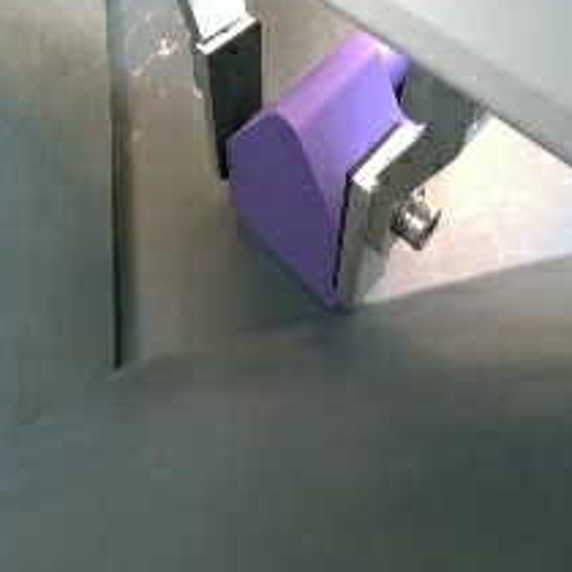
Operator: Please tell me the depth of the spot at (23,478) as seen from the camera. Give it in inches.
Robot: Estimated at 3.0 in.
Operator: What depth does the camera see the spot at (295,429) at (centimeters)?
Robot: That's 7.4 cm.
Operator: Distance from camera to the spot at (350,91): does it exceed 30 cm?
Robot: No
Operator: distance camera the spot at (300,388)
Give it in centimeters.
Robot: About 9.1 cm from the camera.
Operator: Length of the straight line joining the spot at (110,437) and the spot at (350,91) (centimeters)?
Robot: ~10.3 cm
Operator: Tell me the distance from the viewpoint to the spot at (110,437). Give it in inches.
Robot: 3.4 in or so.
